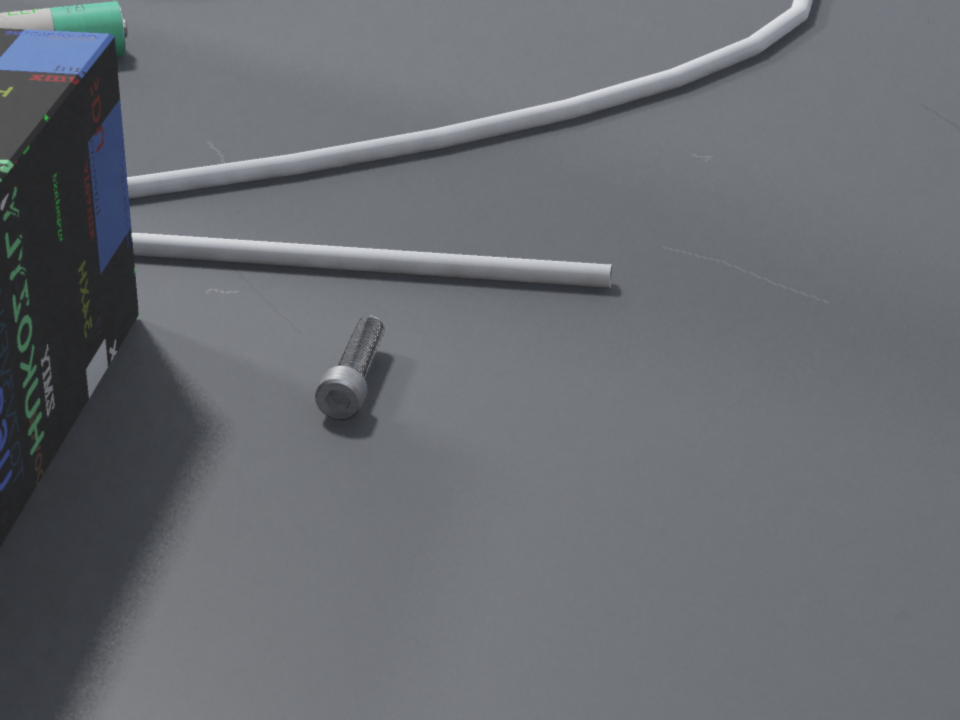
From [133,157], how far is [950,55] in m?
0.216

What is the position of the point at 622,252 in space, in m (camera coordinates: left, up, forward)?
(-0.031, 0.024, 0.521)

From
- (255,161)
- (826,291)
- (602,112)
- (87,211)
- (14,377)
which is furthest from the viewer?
(602,112)

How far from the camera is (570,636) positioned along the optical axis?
0.395m

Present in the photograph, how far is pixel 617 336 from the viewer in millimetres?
487

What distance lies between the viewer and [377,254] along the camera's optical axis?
1.673 ft

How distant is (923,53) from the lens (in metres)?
0.622

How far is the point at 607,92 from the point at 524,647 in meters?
0.228

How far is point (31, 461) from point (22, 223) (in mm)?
45

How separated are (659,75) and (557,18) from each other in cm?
5.9

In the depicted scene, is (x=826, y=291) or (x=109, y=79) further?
(x=826, y=291)

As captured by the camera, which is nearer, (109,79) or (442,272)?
(109,79)

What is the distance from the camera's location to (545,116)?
1.898ft

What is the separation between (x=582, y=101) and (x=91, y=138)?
0.165 meters

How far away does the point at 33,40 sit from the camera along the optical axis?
0.460 metres

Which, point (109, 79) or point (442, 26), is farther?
point (442, 26)

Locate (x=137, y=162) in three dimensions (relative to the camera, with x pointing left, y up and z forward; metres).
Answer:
(0.082, 0.047, 0.564)

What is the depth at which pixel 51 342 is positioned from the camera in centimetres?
43.9

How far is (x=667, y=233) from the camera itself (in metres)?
0.529

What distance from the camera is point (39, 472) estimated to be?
437mm

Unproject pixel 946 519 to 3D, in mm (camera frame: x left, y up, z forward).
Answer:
(-84, -29, 426)

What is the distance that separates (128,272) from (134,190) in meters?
0.063

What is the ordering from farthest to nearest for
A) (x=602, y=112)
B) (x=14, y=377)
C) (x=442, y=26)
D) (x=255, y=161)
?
1. (x=442, y=26)
2. (x=602, y=112)
3. (x=255, y=161)
4. (x=14, y=377)
